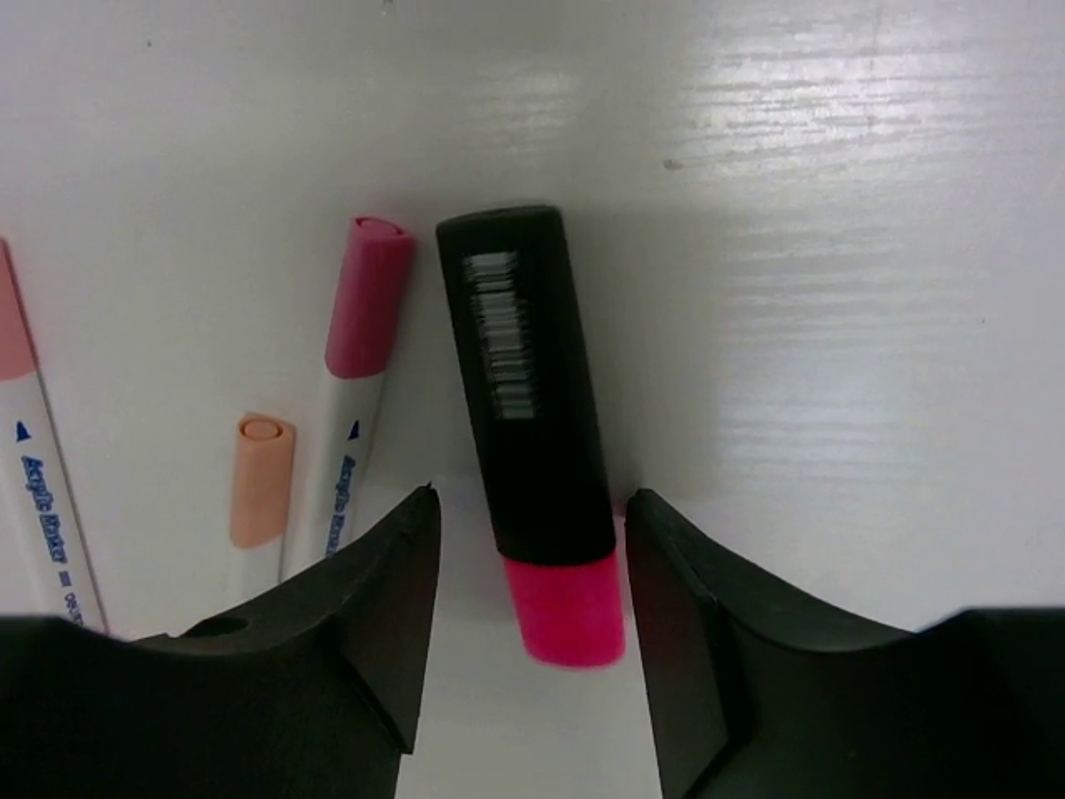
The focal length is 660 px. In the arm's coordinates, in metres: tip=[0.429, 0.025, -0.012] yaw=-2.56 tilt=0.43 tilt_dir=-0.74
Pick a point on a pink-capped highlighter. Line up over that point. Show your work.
Pink-capped highlighter: at (378, 258)
Where the gripper would land: (532, 502)
Error right in the picture ≈ -0.028 m
Error up in the picture ≈ 0.056 m
Picture right, in the arm's axes = (cos(yaw), sin(yaw)) = (cos(-2.56), sin(-2.56)) = (-0.836, -0.549)
Picture up, in the arm's axes = (-sin(yaw), cos(yaw)) = (0.549, -0.836)
Move = error right × picture right + error up × picture up = -0.028 × (-0.836, -0.549) + 0.056 × (0.549, -0.836) = (0.054, -0.031) m
New position = tip + move = (0.429, 0.025) + (0.054, -0.031) = (0.483, -0.006) m
Distance to move = √(0.054² + (-0.031)²) = 0.062 m
Lined up before the move (within 0.02 m)? 0.062 ≥ 0.02, so no
